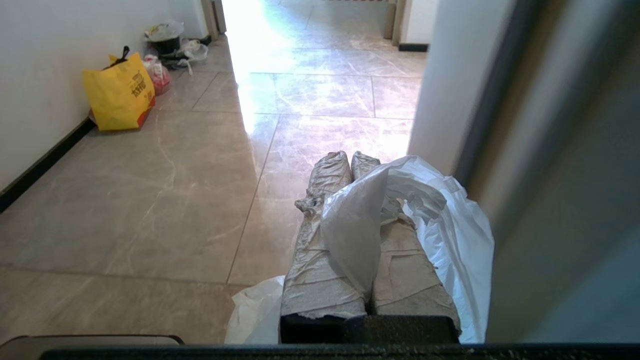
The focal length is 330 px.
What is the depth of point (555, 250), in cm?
25.5
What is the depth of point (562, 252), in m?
0.257
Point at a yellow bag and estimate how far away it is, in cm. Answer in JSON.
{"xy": [118, 86], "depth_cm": 122.8}
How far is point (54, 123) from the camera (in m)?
1.189
